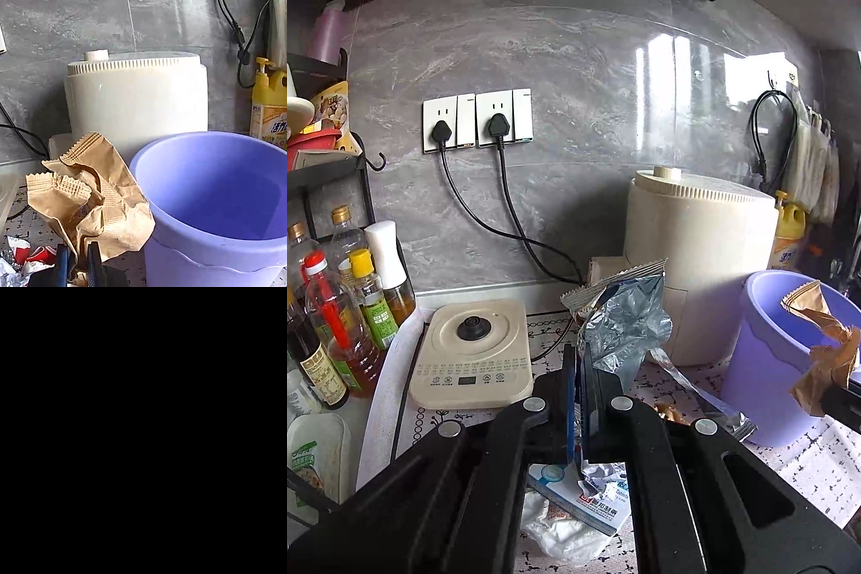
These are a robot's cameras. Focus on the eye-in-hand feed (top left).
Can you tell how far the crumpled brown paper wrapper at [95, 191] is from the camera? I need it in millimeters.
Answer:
approximately 130 millimeters
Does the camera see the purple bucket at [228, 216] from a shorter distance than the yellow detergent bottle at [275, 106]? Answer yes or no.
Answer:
yes
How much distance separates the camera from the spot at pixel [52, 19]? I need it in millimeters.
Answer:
approximately 434 millimeters
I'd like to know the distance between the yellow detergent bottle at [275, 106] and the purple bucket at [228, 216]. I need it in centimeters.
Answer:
approximately 34.0 centimeters
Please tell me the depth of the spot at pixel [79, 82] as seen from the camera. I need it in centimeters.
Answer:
approximately 29.5 centimeters
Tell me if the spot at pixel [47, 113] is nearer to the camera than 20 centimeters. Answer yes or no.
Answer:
no
